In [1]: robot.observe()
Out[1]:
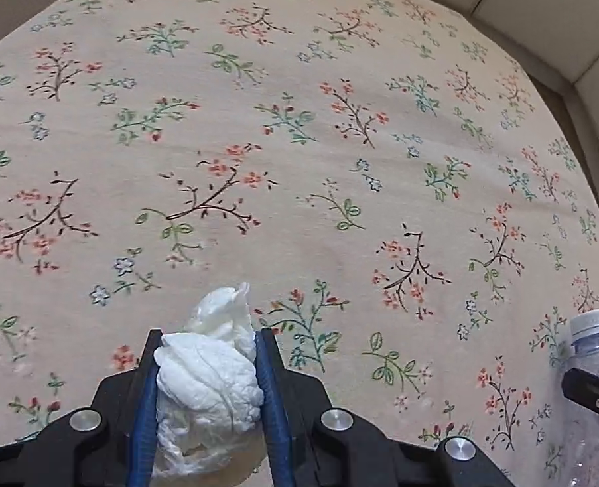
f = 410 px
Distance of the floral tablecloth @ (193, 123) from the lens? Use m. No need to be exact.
roughly 0.23 m

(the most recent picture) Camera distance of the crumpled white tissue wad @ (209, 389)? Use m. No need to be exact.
roughly 0.10 m

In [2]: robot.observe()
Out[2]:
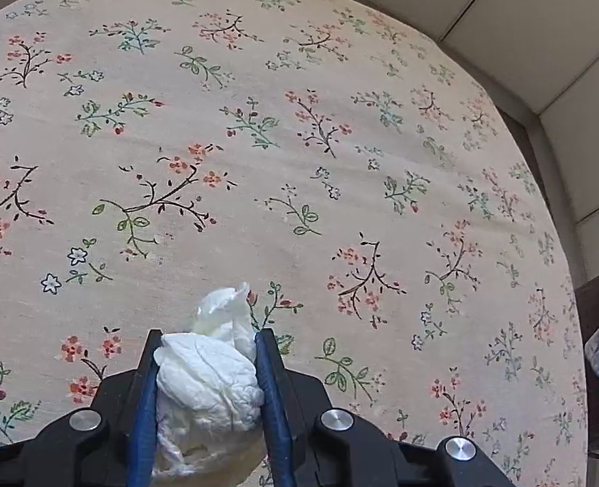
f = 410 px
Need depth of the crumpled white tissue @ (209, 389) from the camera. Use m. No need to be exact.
roughly 0.10 m

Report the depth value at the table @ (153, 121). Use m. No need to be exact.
roughly 0.22 m

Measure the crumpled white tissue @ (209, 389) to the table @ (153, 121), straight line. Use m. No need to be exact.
roughly 0.18 m

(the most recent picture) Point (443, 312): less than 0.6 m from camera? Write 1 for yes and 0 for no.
1

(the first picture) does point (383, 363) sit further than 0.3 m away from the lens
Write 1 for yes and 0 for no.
0

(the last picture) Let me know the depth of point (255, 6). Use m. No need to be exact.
roughly 0.33 m

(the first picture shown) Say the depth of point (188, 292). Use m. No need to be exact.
roughly 0.19 m

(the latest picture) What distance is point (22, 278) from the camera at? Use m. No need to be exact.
roughly 0.15 m

